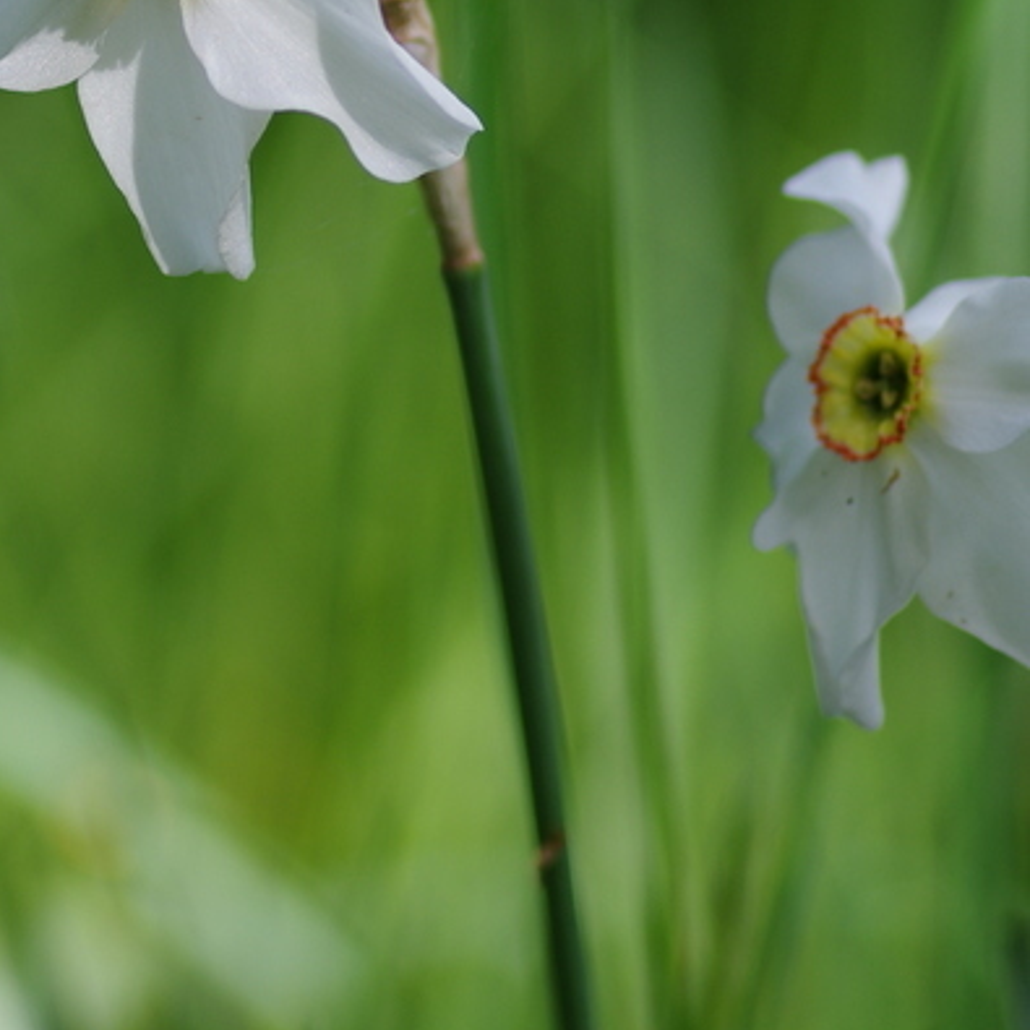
how wide the flower center seen at (864, 384) is? Answer: Looks like 14 mm.
What's the 3D distance the flower center seen at (864, 384) to the brown bud sheath seen at (426, 53)? Answer: Looks like 50 mm.
Looking at this photo, what's the depth of the brown bud sheath? Answer: That's 217 mm.
